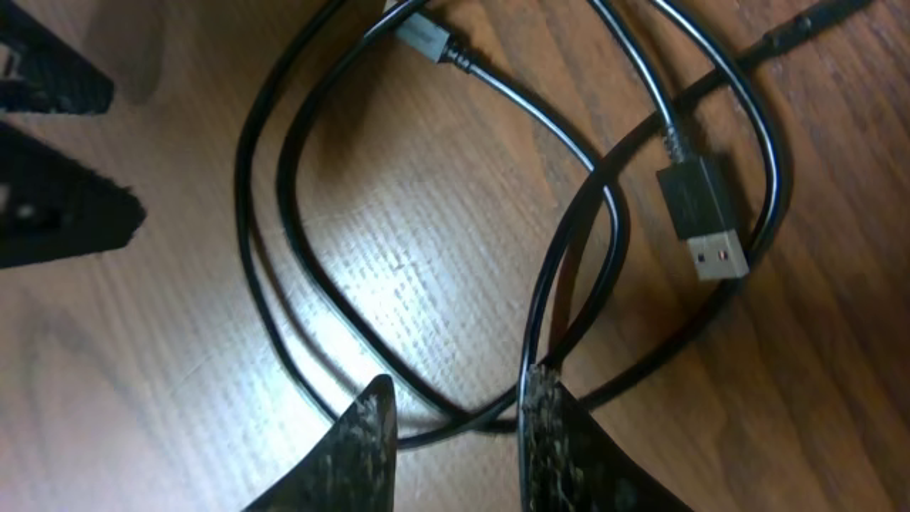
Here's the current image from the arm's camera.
[request] How big is the small plug located at (x=693, y=187) along its longest side? A rough figure will do.
[reply] I'd put the small plug located at (x=693, y=187) at 3 cm.
[request] Please report the distance between the lens and the small plug located at (x=693, y=187). A rough figure will do.
[reply] The small plug located at (x=693, y=187) sits about 12 cm away.
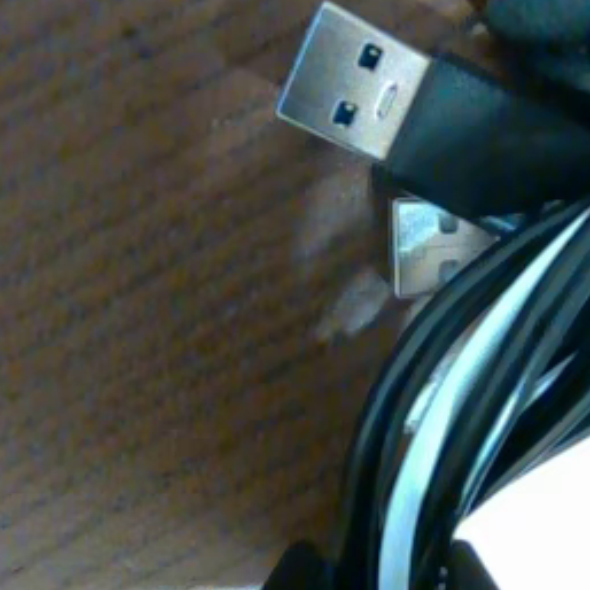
[request] How big is the USB plug located at (x=474, y=148) along its longest side? A rough figure will do.
[reply] I'd put the USB plug located at (x=474, y=148) at 4 cm.
[request] Please report the distance between the lens and the USB plug located at (x=474, y=148). A rough figure will do.
[reply] The USB plug located at (x=474, y=148) sits about 8 cm away.
